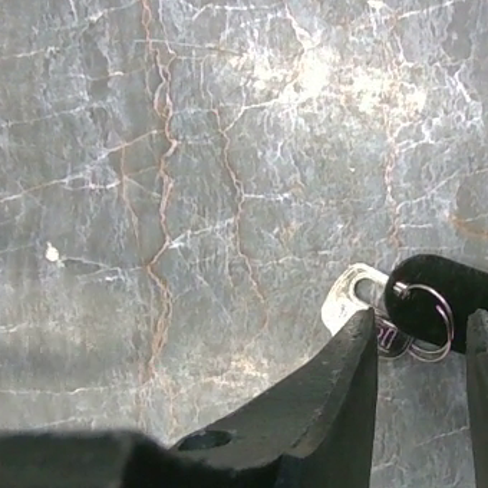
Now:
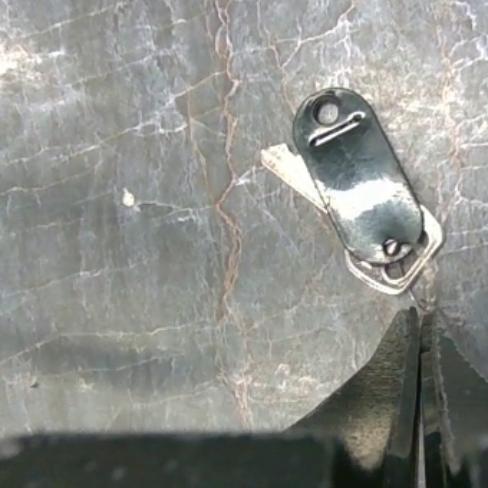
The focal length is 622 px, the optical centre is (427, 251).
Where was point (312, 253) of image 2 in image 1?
[244, 322]
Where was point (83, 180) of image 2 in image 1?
[3, 230]
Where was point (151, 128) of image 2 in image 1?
[80, 182]
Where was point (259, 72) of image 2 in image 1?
[199, 134]
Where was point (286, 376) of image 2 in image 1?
hidden
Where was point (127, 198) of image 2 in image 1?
[50, 253]
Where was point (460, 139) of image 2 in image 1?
[399, 219]
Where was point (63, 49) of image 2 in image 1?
out of view
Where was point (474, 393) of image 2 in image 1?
on the gripper
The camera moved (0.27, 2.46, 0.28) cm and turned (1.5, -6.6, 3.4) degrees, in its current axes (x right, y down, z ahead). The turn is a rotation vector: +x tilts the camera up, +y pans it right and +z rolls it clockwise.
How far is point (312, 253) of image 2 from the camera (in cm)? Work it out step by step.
In image 1: (244, 322)
Lens distortion: small
With the camera's turn undone = (244, 322) rotated by (-1.5, 6.6, -3.4) degrees = (324, 345)
Shift in y = 345 - 253 = 92 px
Pixels from centre = 345 - 251 = 94 px
Depth = (focal length * move down - pixels from centre * move ahead) / shift = (622 * 2.46 - 94 * 0.28) / 92 = (1530.12 - 26.32) / 92 = 1503.8 / 92 = 16.3 cm
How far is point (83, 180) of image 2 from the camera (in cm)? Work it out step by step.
In image 1: (3, 230)
Lens distortion: too large to triangulate
Estimated depth: about 17.0 cm
